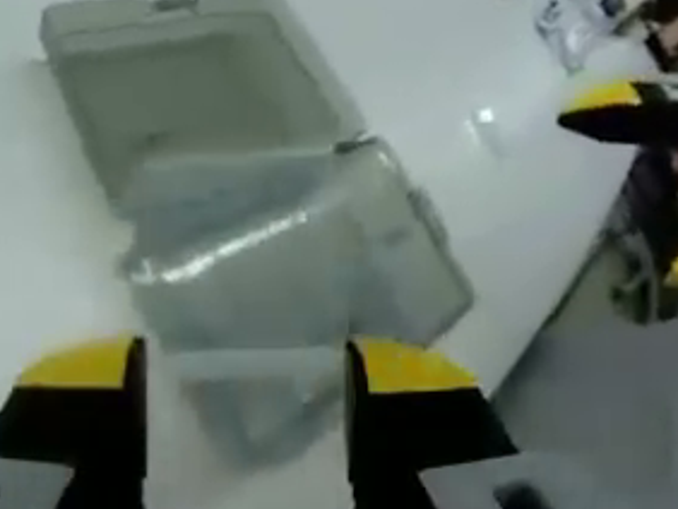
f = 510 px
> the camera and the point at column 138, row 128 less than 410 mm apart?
yes
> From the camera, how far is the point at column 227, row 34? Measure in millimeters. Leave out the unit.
291
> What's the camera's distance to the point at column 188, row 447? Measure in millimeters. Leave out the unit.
219
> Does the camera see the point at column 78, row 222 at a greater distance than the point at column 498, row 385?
no
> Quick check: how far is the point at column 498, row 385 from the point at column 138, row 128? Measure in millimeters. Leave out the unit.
305
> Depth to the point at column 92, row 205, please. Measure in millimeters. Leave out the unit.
226
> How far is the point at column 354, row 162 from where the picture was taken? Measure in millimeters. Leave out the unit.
290
